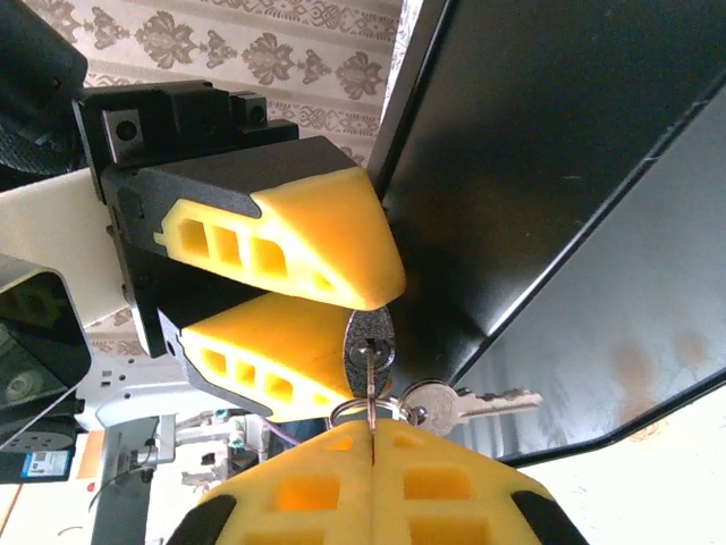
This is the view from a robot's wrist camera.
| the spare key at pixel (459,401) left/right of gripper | Right. |
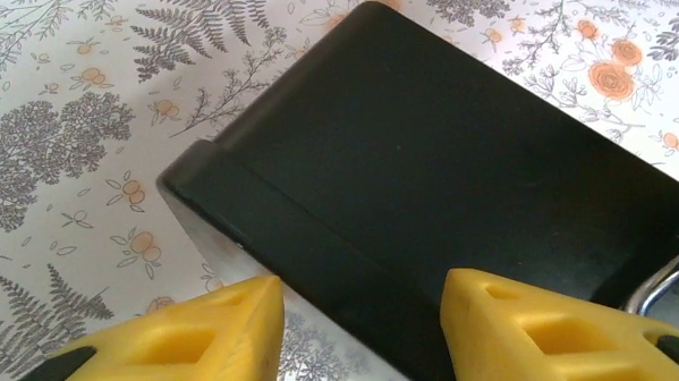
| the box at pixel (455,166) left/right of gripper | Right. |
